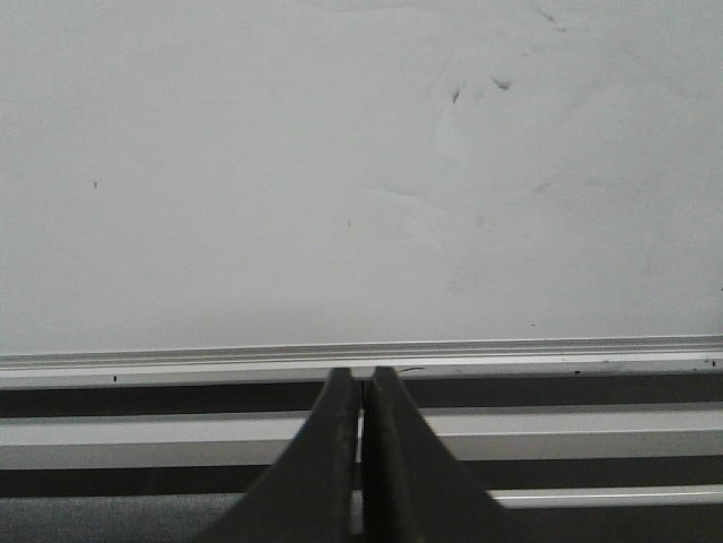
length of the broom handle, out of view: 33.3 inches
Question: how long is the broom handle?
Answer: the broom handle is 33.3 inches long.

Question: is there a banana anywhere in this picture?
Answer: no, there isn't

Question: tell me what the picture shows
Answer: a big pale surface with a few dark scuffs fills the top, with horizontal light rails and dark gaps below it and dark gripper fingers poking in from the bottom.

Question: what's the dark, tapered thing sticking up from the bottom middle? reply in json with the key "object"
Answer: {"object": "gripper fingers"}

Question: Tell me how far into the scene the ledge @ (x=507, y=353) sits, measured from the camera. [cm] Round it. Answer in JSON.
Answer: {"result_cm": 25}

